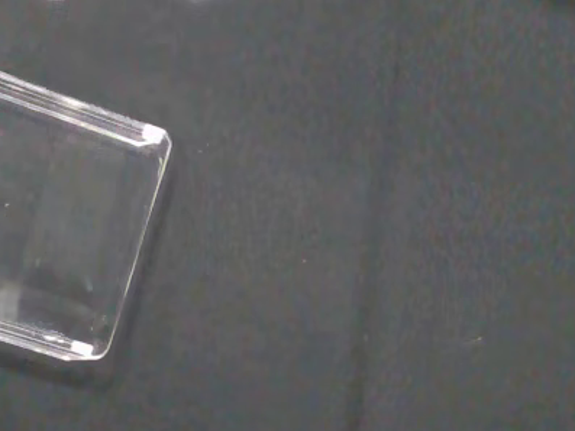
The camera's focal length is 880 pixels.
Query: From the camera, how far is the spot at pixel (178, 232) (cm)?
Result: The depth is 33 cm.
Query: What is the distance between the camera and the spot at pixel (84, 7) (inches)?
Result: It's about 14 in away.
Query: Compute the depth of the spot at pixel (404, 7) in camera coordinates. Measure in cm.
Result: The spot at pixel (404, 7) sits about 42 cm away.
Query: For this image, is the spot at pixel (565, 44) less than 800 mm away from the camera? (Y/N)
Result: Y
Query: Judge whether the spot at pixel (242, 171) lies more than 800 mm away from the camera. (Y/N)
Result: N
